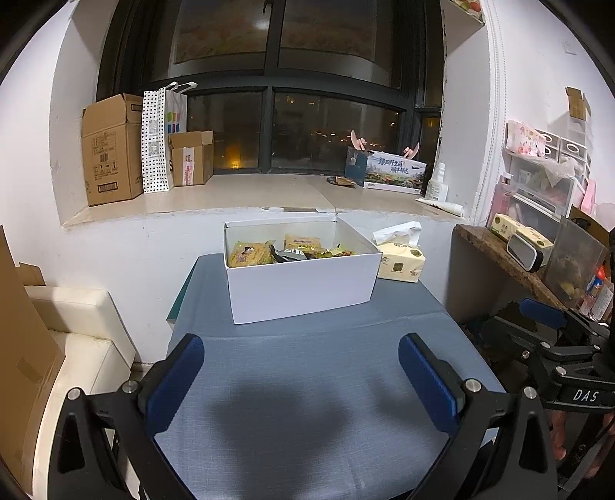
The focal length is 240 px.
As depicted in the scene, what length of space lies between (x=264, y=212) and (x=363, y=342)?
1.302ft

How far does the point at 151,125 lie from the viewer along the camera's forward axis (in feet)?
1.953

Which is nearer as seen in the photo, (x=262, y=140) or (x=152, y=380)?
(x=152, y=380)

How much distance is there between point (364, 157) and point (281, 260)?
0.687m

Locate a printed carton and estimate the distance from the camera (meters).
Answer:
[396, 170], 0.896 meters

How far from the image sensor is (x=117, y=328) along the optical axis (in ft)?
2.138

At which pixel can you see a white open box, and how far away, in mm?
[300,284], 407 mm

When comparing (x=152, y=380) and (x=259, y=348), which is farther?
(x=259, y=348)

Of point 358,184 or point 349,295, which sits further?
point 358,184

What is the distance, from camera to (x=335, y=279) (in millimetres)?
428

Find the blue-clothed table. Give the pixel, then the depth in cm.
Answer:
(307,384), 31.9 cm

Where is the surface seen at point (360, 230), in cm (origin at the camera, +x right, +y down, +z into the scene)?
(16.7, -10.4, 67.4)

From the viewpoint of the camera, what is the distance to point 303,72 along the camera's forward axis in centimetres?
80.6

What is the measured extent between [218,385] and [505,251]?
33.23 inches

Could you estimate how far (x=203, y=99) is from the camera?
0.819 m

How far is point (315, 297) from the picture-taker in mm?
436

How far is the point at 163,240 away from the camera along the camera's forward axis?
57.6cm

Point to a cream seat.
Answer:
(72,346)

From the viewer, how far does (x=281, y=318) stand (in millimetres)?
435

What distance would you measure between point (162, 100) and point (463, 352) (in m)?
1.116

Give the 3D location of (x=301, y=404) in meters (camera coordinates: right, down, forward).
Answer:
(-0.002, 0.192, 0.288)
